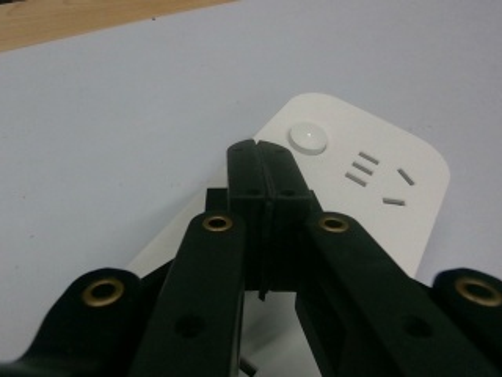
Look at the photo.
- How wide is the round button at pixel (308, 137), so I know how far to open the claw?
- 1.5 cm.
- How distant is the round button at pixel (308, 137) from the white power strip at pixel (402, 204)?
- 4.0 cm.
